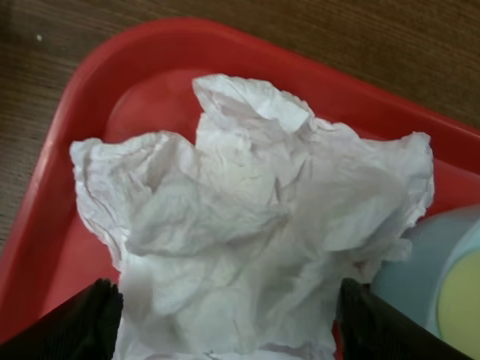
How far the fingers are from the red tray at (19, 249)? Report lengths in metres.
Roughly 0.07 m
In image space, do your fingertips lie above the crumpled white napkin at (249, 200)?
No
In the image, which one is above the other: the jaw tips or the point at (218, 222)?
The point at (218, 222)
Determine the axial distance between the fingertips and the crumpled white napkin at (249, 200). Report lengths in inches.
Roughly 1 in
